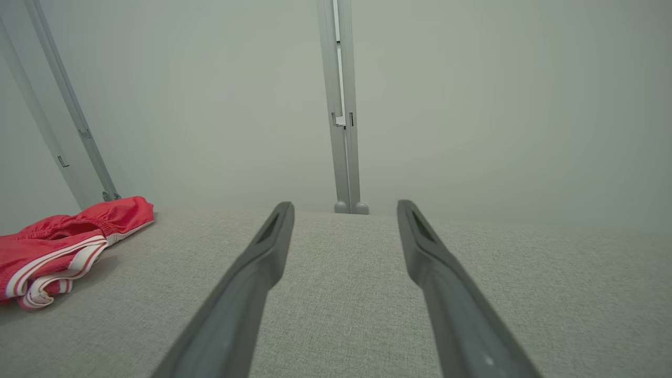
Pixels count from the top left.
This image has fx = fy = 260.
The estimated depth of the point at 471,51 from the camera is 54.9 cm.
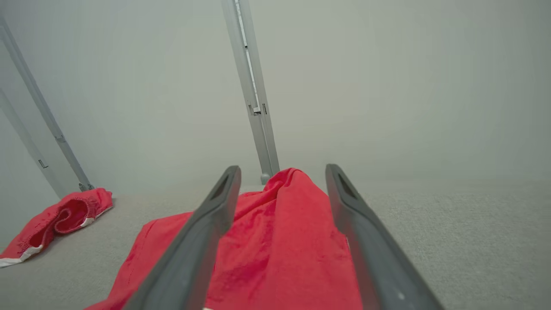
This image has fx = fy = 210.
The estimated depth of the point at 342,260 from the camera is 24.7 cm.
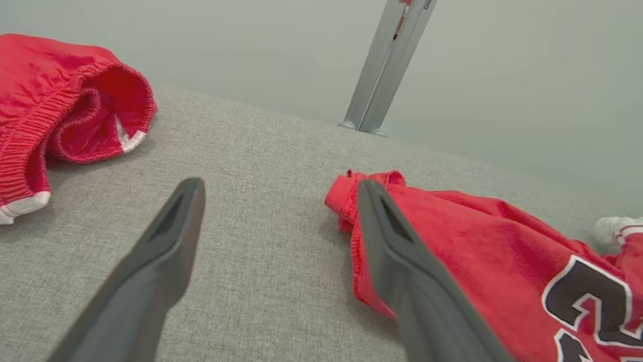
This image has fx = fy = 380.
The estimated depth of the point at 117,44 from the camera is 64.3 cm.
